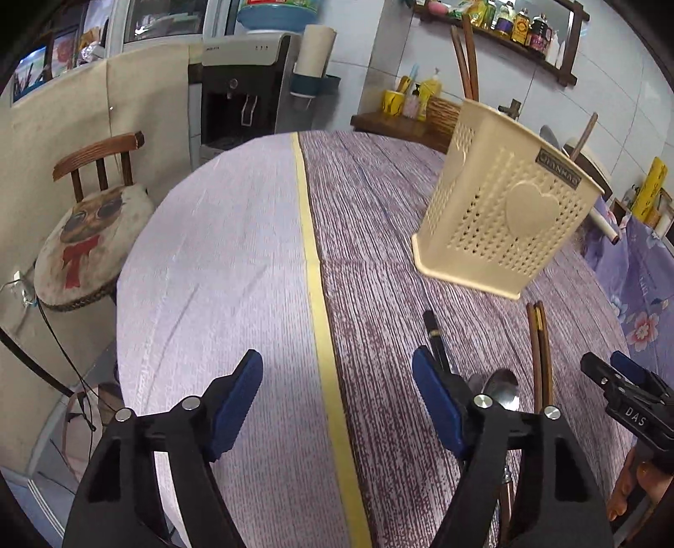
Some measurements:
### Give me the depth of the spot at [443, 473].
About 11.4 centimeters

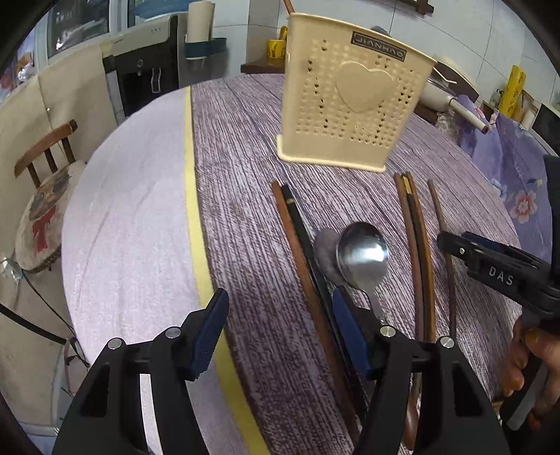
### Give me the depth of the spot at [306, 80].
About 14.6 centimeters

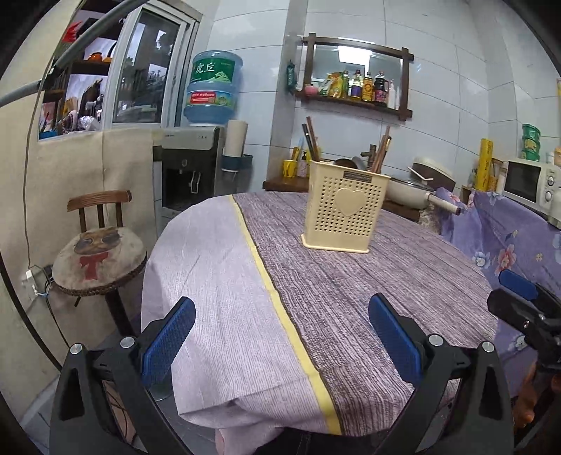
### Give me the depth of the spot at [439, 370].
About 4.5 centimeters

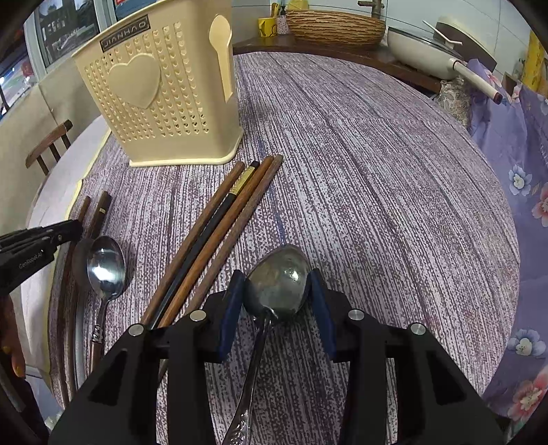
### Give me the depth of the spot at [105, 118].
About 14.3 centimeters

